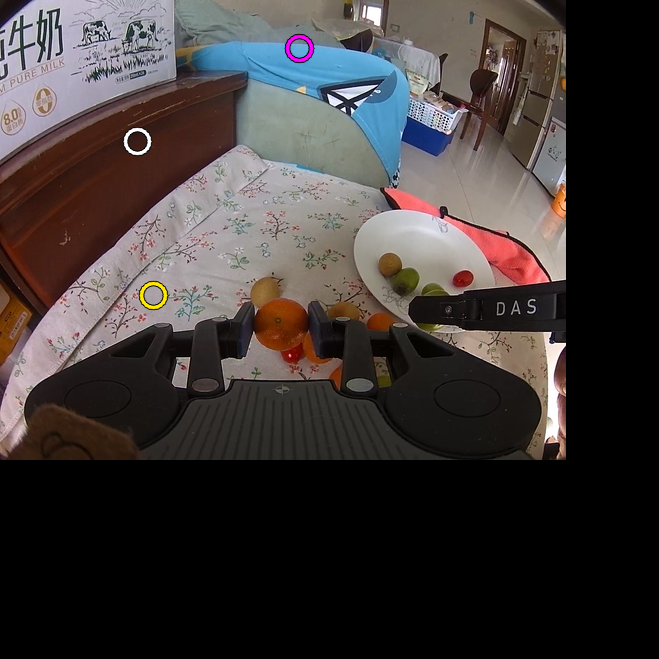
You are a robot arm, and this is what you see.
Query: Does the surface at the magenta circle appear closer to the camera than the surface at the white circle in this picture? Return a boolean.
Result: False
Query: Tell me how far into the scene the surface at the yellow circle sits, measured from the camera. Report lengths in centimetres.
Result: 25.8 cm
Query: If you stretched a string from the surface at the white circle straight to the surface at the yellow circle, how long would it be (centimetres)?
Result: 17.9 cm
